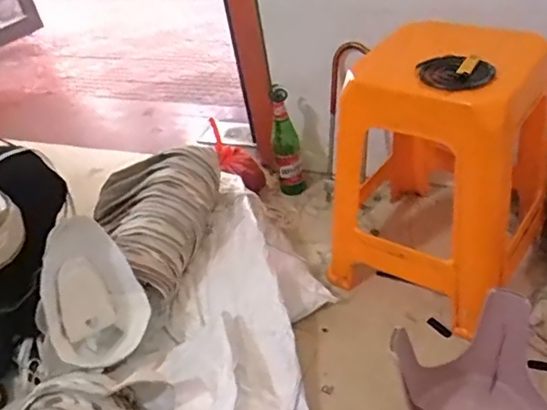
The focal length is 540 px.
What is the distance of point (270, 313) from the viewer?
1.043m

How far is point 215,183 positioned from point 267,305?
0.340m

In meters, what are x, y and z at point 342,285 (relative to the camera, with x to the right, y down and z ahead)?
(0.157, 0.182, 1.194)

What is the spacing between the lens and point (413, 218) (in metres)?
1.335

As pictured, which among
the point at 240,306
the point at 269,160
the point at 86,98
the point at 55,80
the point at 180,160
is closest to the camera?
the point at 240,306

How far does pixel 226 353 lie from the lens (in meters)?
0.955

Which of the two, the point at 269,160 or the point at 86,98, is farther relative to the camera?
the point at 86,98

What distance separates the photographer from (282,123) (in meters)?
1.387

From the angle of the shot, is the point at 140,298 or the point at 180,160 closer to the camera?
the point at 140,298

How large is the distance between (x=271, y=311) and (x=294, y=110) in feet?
1.942

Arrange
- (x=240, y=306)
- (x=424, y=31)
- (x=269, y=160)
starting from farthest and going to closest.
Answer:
(x=269, y=160)
(x=240, y=306)
(x=424, y=31)

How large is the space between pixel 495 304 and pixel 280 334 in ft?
1.298

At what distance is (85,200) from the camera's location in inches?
64.40

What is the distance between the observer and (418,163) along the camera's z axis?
55.74 inches

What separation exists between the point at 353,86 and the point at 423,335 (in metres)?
0.520

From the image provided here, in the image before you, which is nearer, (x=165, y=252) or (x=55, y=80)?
(x=165, y=252)

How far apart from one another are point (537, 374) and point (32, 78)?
2.475 meters

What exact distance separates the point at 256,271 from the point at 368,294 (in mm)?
254

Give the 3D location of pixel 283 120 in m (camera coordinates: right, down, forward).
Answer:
(0.028, -0.212, 1.359)

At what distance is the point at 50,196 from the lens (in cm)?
103.9

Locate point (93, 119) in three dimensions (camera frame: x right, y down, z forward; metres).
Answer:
(-0.704, -0.335, 2.203)

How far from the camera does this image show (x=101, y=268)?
986 millimetres

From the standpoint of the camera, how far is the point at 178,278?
1.104 meters
